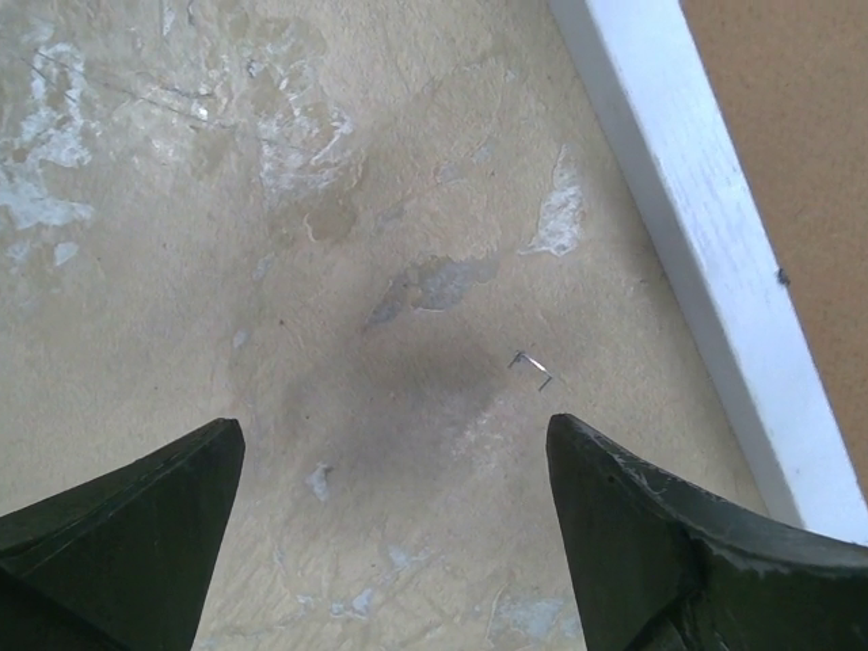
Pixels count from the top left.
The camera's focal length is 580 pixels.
What distance lies between the brown backing board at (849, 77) and the tips of the gripper?
Answer: 5.9 inches.
